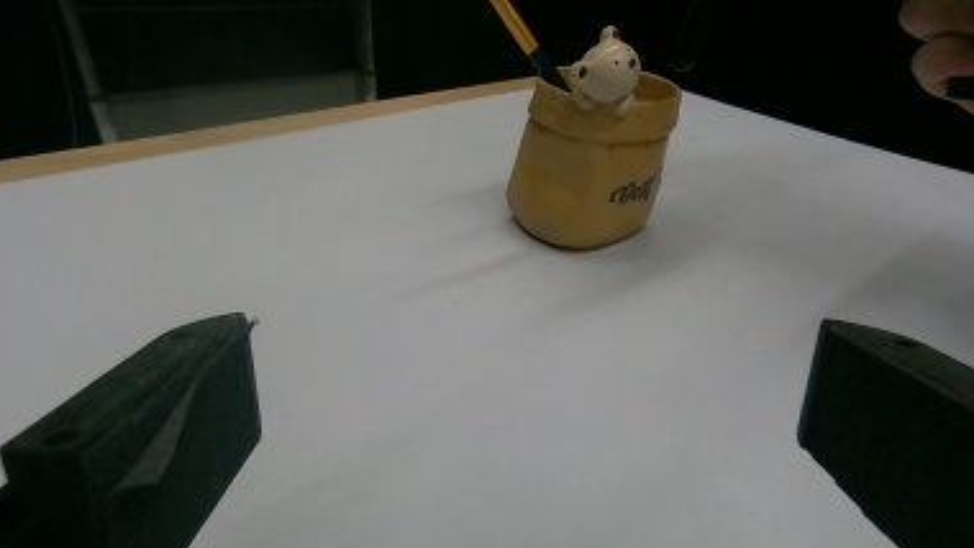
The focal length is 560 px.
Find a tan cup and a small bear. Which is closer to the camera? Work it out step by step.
Tan cup: pixel (583, 188), depth ≈ 27.5 cm
Small bear: pixel (606, 72), depth ≈ 23.8 cm
Compare the depths: 23.8 < 27.5
Closer: small bear
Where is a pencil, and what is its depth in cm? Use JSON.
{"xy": [549, 72], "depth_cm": 27.5}
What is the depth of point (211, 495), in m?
0.074
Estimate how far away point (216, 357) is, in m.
0.075
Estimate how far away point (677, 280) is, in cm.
28.2
